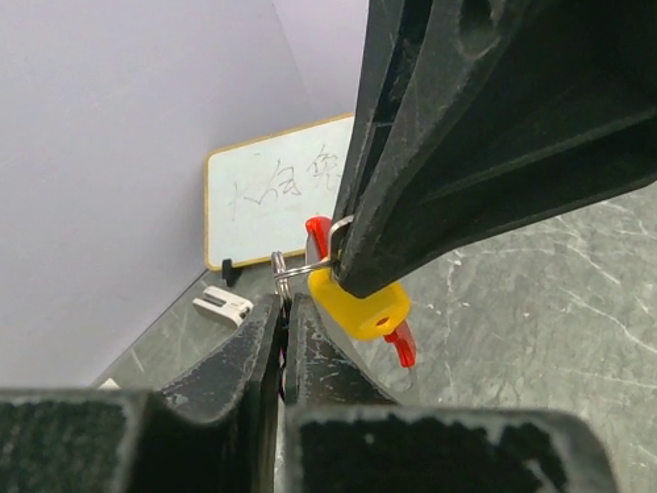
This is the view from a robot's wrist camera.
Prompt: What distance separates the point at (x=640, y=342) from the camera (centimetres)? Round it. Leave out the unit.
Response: 48

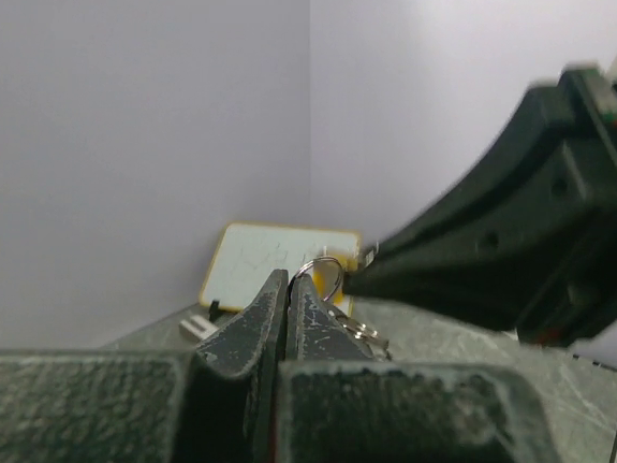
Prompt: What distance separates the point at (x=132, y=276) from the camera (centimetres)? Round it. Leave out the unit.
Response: 77

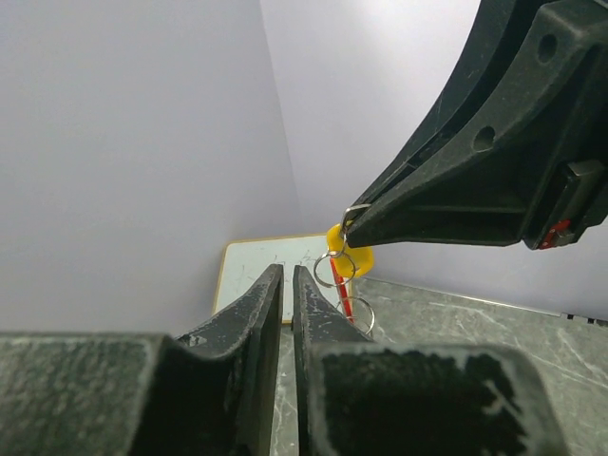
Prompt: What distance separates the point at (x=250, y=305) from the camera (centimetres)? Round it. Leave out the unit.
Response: 10

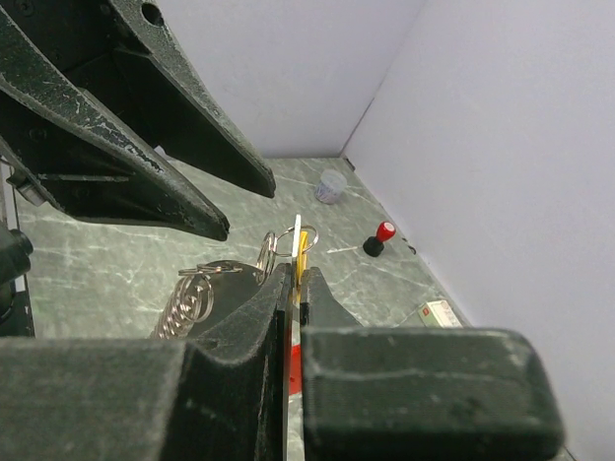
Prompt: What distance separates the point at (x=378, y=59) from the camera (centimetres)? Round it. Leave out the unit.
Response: 85

